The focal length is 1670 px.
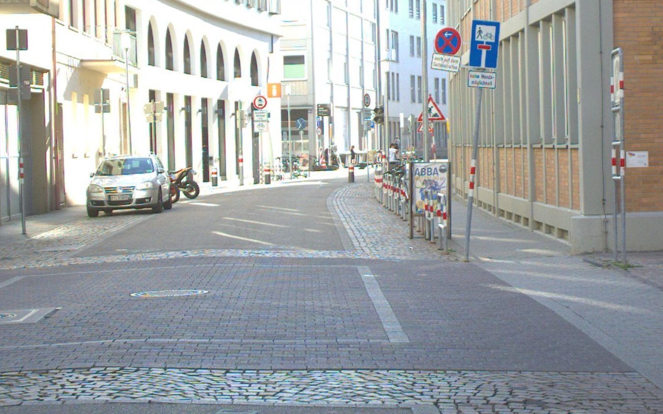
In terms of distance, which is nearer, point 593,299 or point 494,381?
point 494,381

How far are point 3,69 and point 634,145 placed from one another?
726 inches

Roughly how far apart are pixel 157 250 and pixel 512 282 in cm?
737

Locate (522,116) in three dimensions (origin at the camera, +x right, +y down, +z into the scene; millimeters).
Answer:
(3600, -1685, 31360)

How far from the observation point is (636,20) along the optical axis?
22486 millimetres

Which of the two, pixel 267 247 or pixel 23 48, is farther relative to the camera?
pixel 23 48

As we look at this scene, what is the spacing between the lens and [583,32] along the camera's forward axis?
23749 millimetres

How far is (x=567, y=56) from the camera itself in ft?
85.2

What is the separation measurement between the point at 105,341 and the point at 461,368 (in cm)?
303

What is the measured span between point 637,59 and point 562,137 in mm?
3914

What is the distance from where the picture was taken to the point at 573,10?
24.4 metres

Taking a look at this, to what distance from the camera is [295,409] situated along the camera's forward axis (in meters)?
9.74

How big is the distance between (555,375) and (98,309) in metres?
5.62

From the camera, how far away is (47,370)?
1146 centimetres

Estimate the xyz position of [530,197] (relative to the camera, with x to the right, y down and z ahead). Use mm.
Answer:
(3581, -169, 29980)

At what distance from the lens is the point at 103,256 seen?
24.2m

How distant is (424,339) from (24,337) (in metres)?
3.25

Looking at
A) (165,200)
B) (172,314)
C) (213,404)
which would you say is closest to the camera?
(213,404)

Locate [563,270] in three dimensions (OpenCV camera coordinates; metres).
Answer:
(2.82, 0.77, 20.27)

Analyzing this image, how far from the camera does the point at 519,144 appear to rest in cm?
3153

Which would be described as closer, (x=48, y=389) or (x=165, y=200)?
(x=48, y=389)

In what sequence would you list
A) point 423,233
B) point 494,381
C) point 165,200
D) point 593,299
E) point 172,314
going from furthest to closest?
point 165,200 → point 423,233 → point 593,299 → point 172,314 → point 494,381

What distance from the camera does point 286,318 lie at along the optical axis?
1455 cm
